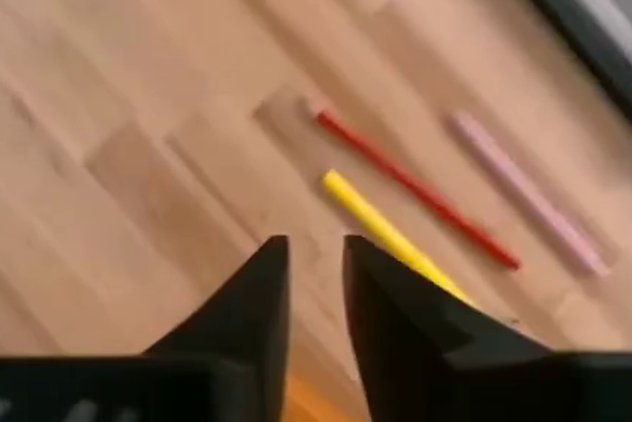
Would pulling the pink pen located at 528,194 toward the yellow pen located at 386,234 mean dragging it to the right in the image?
A) no
B) yes
A)
Listing them left to right as the camera sees them, which should I name first, the pink pen located at 528,194 or the yellow pen located at 386,234?
A) the yellow pen
B) the pink pen
A)
